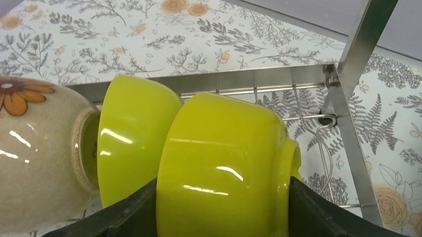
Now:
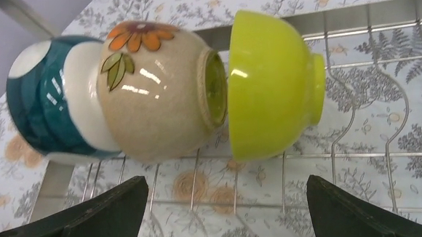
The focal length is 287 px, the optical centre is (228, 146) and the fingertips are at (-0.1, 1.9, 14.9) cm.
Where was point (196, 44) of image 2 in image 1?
[72, 107]
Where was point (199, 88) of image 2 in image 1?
[74, 154]
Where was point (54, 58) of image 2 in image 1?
out of view
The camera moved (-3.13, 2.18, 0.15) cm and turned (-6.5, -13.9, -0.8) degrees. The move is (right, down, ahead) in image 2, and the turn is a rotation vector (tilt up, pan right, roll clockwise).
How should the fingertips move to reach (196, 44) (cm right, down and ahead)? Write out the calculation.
Same point in image 1: (72, 107)
Lens distortion: small
Without the rotation = (72, 107) rotated by (6.5, 13.9, 0.8) degrees = (152, 77)
Shift in x = 152 - 196 = -44 px
Pixels from centre = 152 - 228 = -76 px
Depth = (focal length × move right - pixels from centre × move ahead) / shift = (287 × (-3.13) - (-76) × 0.15) / (-44) = (-898.31 - (-11.4)) / (-44) = -886.91 / (-44) = 20.2 cm
Right of the camera = (x - centre x) × depth / focal length = (196 - 228) × 20.2 / 287 = -2.3 cm
Down from the camera = (y - centre y) × depth / focal length = (44 - 146) × 20.2 / 287 = -7.2 cm
Offset = (right, down, depth) - fingertips = (-2.3, -7.2, 20.2) - (-0.1, 1.9, 14.9) = (-2.2, -9.1, 5.3) cm
Between the fingers? no
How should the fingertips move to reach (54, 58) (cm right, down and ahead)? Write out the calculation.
Same point in image 1: out of view, so can't triangulate
Depth by eye ≈ 20.7 cm
Right of the camera ≈ -12.8 cm
Down from the camera ≈ -6.4 cm
Offset = (right, down, depth) - fingertips = (-12.8, -6.4, 20.7) - (-0.1, 1.9, 14.9) = (-12.7, -8.3, 5.8) cm
Between the fingers? no
